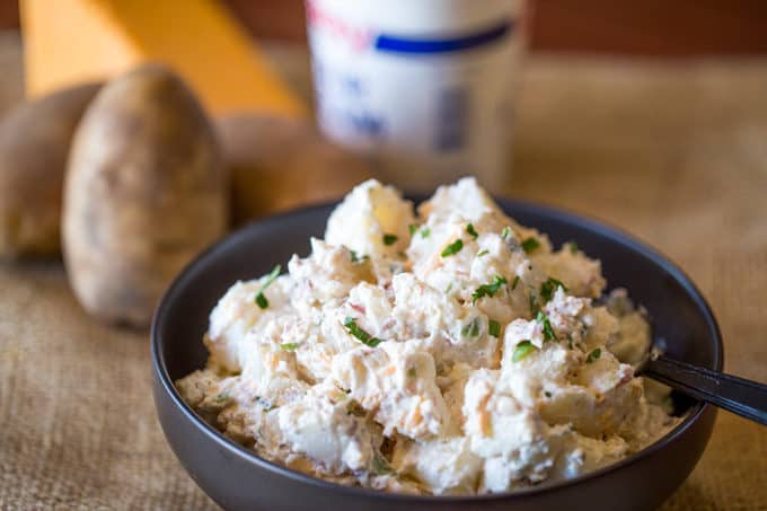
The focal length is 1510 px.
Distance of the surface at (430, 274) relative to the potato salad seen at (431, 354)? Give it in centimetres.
roughly 2.8cm

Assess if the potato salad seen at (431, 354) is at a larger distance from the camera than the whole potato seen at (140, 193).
no

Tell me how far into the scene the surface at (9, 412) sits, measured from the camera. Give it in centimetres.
roughly 50.0cm

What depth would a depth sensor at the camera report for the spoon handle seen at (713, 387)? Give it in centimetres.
roughly 41.1cm

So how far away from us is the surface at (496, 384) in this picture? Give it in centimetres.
roughly 39.3cm

